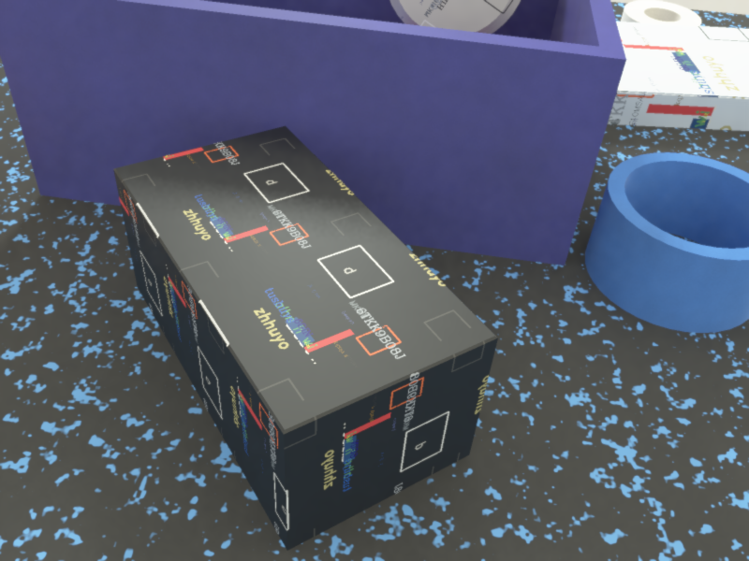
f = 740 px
the box seen at (x=303, y=326) camera depth = 260 millimeters
proximity winner the surface at (x=408, y=428) vs the surface at (x=208, y=57) = the surface at (x=408, y=428)
farther one between the surface at (x=403, y=117) and the surface at (x=319, y=283) = the surface at (x=403, y=117)
closer to camera (the surface at (x=294, y=9) vs the surface at (x=163, y=177)) = the surface at (x=163, y=177)
